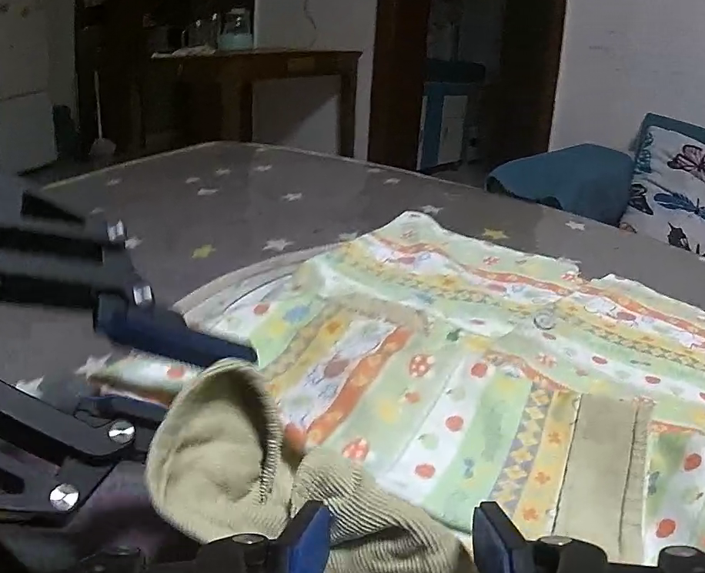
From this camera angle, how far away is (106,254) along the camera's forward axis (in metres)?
0.19

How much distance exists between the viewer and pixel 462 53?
4.08m

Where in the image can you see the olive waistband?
[245,458]

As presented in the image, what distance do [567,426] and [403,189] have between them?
16.75 inches

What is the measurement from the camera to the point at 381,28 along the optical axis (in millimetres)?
2410

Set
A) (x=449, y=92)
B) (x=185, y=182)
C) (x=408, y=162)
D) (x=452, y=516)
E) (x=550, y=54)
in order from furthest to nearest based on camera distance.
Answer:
1. (x=449, y=92)
2. (x=408, y=162)
3. (x=550, y=54)
4. (x=185, y=182)
5. (x=452, y=516)

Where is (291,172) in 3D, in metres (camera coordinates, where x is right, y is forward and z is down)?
(-0.074, 0.677, -0.137)

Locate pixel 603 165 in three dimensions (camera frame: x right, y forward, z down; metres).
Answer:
(0.700, 1.498, -0.365)

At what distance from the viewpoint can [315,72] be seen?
2338 millimetres

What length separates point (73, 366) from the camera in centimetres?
28.6

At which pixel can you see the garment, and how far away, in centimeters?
(516,381), 25.8 centimeters

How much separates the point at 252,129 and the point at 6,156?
2.14 meters

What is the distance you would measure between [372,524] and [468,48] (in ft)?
14.52

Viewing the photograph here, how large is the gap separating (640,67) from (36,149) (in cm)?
402.6

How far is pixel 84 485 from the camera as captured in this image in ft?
0.46

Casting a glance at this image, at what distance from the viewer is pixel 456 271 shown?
40.9 centimetres

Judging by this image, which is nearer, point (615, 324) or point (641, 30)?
point (615, 324)

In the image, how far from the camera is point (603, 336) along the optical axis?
331 millimetres

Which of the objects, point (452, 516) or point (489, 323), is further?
point (489, 323)
